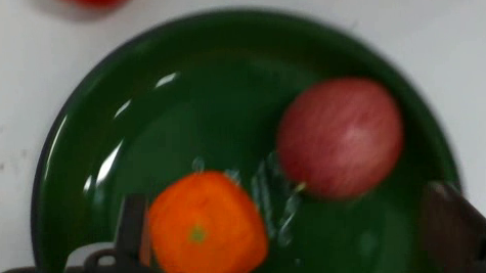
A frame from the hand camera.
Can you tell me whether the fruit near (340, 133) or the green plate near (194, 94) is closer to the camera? The closer one is the fruit.
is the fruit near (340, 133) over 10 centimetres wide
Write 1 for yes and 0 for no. 0
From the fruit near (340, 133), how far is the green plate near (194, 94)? I'd say 9.8 centimetres.
